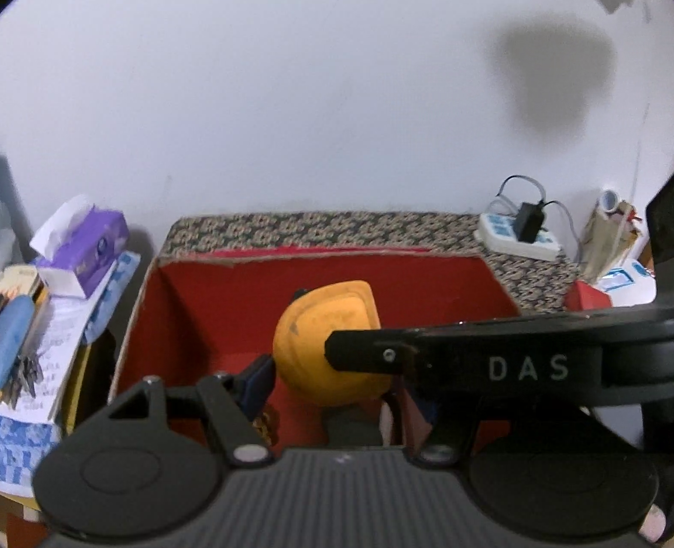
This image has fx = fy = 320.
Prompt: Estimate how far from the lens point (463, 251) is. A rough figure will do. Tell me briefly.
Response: That's 0.51 m.

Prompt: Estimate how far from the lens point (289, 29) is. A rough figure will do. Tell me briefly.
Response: That's 0.36 m.

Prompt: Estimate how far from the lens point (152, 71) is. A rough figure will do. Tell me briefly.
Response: That's 0.35 m.

